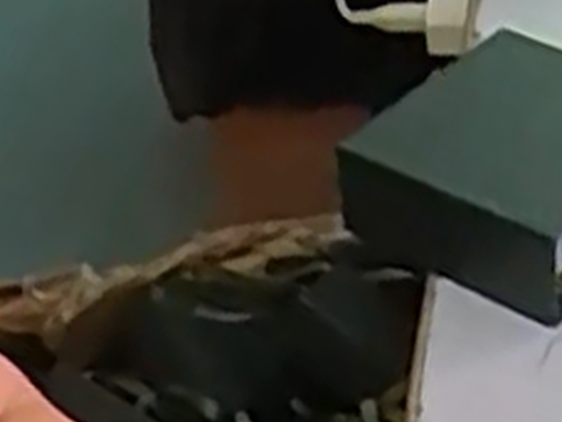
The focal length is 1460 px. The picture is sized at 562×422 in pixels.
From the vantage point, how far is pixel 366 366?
856 millimetres

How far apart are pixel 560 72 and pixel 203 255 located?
49.8 cm

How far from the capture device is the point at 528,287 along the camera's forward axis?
1.438 ft

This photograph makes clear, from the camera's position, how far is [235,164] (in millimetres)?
1507

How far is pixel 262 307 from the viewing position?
891mm

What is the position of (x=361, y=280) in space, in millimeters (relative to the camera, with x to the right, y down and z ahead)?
(52, 45, 953)

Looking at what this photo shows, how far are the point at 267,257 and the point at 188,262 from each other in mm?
54

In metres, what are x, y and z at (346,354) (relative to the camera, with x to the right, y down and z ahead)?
(0.039, 0.085, 0.863)

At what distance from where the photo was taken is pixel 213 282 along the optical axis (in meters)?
0.916

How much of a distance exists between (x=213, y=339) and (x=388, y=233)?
1.407 ft

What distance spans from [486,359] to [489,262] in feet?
0.100

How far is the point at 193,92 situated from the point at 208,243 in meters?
0.308

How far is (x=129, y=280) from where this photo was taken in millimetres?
920

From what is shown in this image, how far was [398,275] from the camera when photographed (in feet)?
3.081

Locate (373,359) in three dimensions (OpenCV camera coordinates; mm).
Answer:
(55, 87, 862)

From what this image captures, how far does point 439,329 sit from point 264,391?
44.8 cm

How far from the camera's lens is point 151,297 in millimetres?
899

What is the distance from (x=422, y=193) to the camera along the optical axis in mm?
447
